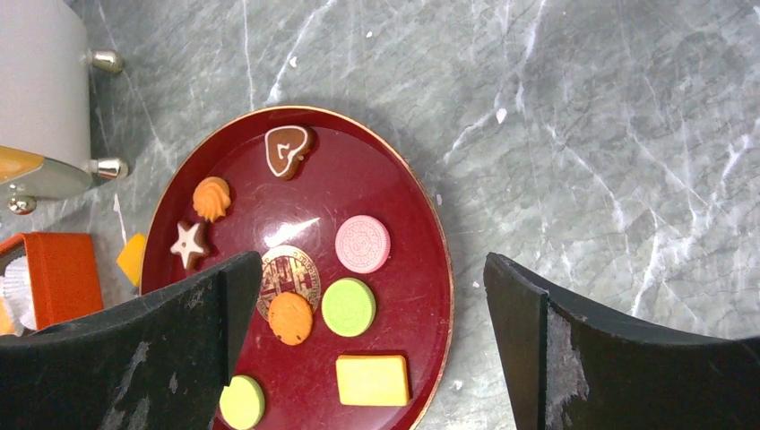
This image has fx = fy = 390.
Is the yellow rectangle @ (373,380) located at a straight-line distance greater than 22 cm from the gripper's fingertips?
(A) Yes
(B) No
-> B
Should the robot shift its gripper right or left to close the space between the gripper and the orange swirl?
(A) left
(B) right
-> A
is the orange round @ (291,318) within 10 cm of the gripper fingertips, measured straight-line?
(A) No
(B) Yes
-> A
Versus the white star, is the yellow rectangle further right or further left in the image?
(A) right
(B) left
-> A
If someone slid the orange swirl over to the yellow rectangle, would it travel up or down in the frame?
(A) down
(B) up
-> A
